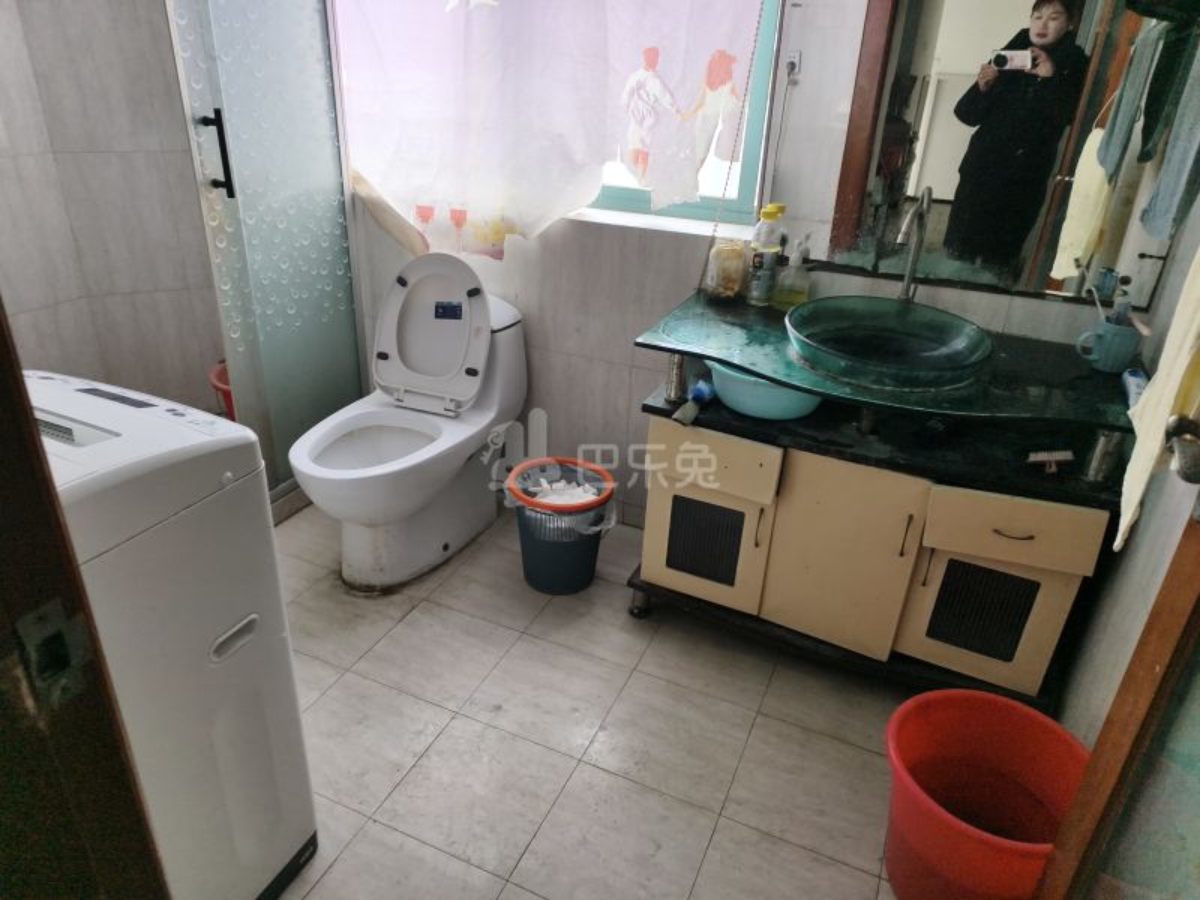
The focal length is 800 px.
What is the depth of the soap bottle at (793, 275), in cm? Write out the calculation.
Opposite edges: (806, 238), (785, 312)
Real size ≈ 18.8 cm
Apparent size = √((806 − 785)² + (312 − 238)²) = 77 px
Depth = focal length × real size / apparent size = 800 × 18.8 / 77 = 195.3 cm
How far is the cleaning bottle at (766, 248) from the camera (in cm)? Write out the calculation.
Opposite edges: (777, 202), (752, 304)
Real size ≈ 25.9 cm
Apparent size = √((777 − 752)² + (304 − 202)²) = 105 px
Depth = focal length × real size / apparent size = 800 × 25.9 / 105 = 197.3 cm
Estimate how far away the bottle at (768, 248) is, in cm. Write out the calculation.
Opposite edges: (777, 203), (752, 305)
Real size ≈ 26.0 cm
Apparent size = √((777 − 752)² + (305 − 203)²) = 105 px
Depth = focal length × real size / apparent size = 800 × 26.0 / 105 = 198.1 cm
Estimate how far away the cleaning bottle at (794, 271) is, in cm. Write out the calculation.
Opposite edges: (806, 238), (785, 312)
Real size ≈ 18.8 cm
Apparent size = √((806 − 785)² + (312 − 238)²) = 77 px
Depth = focal length × real size / apparent size = 800 × 18.8 / 77 = 195.3 cm
